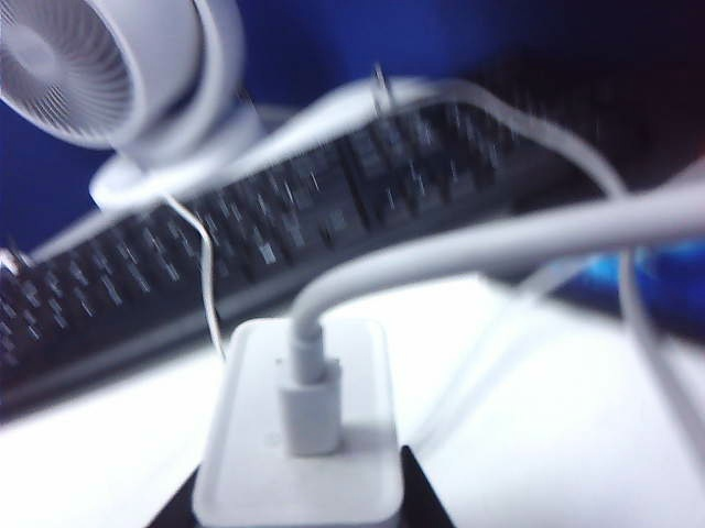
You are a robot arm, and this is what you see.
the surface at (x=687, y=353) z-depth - 7.3 inches
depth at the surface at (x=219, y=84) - 19.0 inches
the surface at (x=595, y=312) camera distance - 8.4 inches
